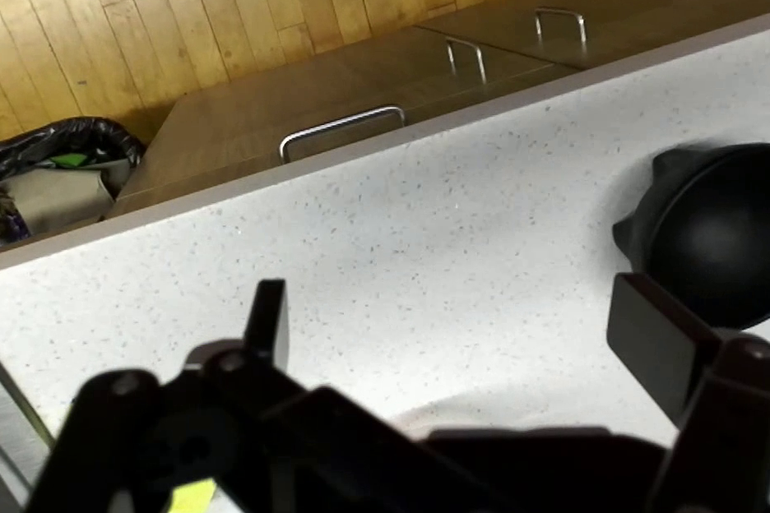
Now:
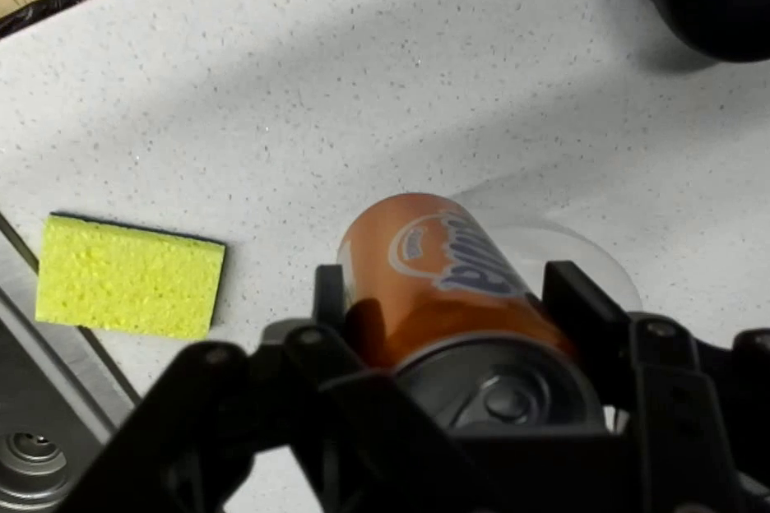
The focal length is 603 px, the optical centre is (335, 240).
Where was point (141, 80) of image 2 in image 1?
[174, 292]
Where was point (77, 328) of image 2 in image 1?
hidden
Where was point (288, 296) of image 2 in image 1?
hidden
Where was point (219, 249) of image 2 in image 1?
hidden
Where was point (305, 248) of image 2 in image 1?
hidden
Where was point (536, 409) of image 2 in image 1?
moved
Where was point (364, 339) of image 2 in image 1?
moved
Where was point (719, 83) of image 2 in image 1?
hidden
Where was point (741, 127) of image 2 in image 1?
hidden
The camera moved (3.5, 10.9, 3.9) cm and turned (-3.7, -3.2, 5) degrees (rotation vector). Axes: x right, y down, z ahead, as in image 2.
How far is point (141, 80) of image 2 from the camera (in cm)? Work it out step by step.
Match in image 1: (174, 292)
Lens distortion: small
Corrected for the turn = (174, 292) rotated by (3.7, 3.2, -5) degrees = (213, 265)
Shift in y = 265 - 80 = 185 px
Pixels from centre = 265 - 240 = 25 px
Depth = (focal length * move down - pixels from centre * move ahead) / shift = (603 * 10.9 - 25 * 3.9) / 185 = (6572.7 - 97.5) / 185 = 6475.2 / 185 = 35.0 cm
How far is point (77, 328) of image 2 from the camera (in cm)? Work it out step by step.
Match in image 1: hidden, so can't triangulate
Depth by eye: about 41.2 cm
